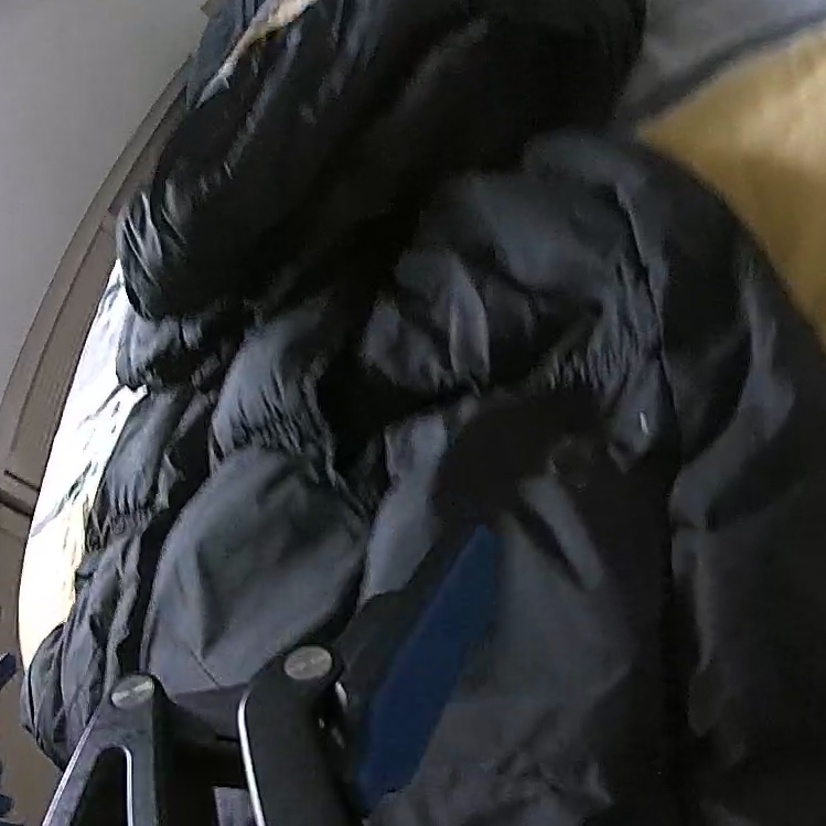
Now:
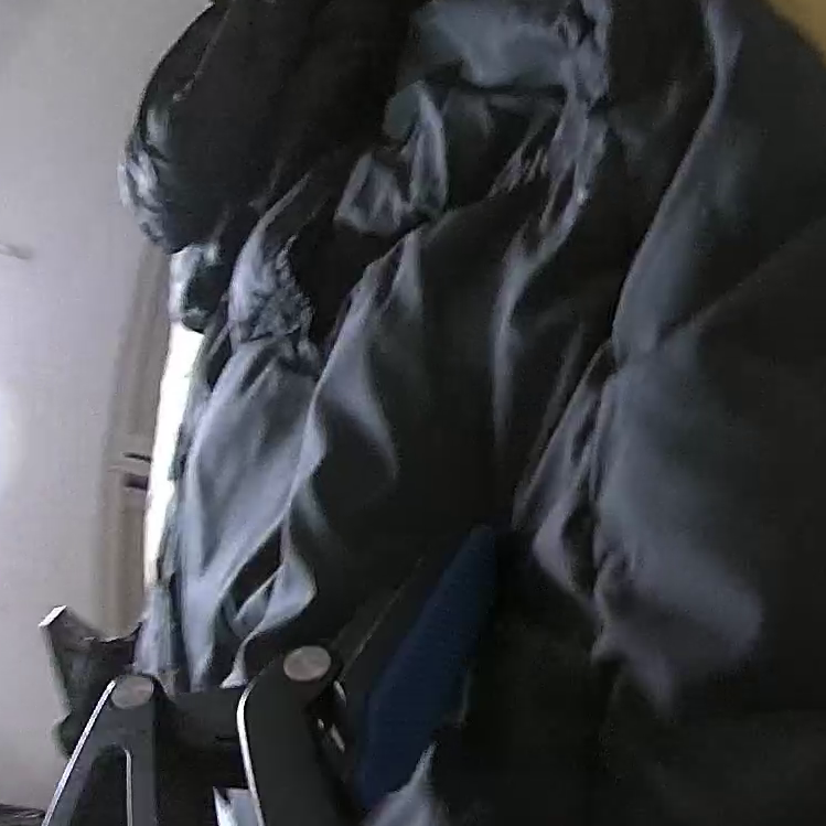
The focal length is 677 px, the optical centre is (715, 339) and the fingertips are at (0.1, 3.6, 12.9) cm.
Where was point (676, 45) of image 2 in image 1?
[717, 309]
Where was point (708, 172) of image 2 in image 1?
[757, 416]
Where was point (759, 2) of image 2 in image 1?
[771, 275]
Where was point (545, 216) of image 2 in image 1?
[594, 418]
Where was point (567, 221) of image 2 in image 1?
[619, 429]
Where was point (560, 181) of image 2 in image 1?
[609, 395]
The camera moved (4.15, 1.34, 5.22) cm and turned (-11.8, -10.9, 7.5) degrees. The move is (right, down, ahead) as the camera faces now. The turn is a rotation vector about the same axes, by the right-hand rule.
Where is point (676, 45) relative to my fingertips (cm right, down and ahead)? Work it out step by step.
Same point in image 1: (717, 309)
Lens distortion: noticeable, but triangulation still works here
Corrected for the turn = (717, 309) rotated by (11.8, 10.9, -7.5) degrees = (836, 155)
Disparity in x = 836 − 676 = 160 px
Pixels from centre = 836 − 715 = 121 px
Depth = (focal length × move right − pixels from centre × move ahead) ÷ disparity = (677 × 4.15 − 121 × 5.22) ÷ 160 = (2809.55 − 631.62) ÷ 160 = 2177.93 ÷ 160 = 13.6 cm
Right of the camera ≈ -0.8 cm
Down from the camera ≈ -6.3 cm
From the fingertips = (right, down, depth) − fingertips = (-0.8, -6.3, 13.6) − (0.1, 3.6, 12.9) = (-0.9, -9.9, 0.7) cm
Between the fingers? no
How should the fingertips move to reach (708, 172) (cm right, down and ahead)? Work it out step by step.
Same point in image 1: (757, 416)
Lens distortion: small
Corrected for the turn = (757, 416) rotated by (11.8, 10.9, -7.5) degrees = (890, 261)
Disparity in x = 890 − 708 = 182 px
Pixels from centre = 890 − 715 = 175 px
Depth = (focal length × move right − pixels from centre × move ahead) ÷ disparity = (677 × 4.15 − 175 × 5.22) ÷ 182 = (2809.55 − 913.5) ÷ 182 = 1896.05 ÷ 182 = 10.4 cm
Right of the camera = (x − centre x) × depth ÷ focal length = (708 − 715) × 10.4 ÷ 677 = -0.1 cm
Down from the camera = (y − centre y) × depth ÷ focal length = (172 − 339) × 10.4 ÷ 677 = -2.6 cm
From the fingertips = (right, down, depth) − fingertips = (-0.1, -2.6, 10.4) − (0.1, 3.6, 12.9) = (-0.2, -6.2, -2.5) cm
Between the fingers? no
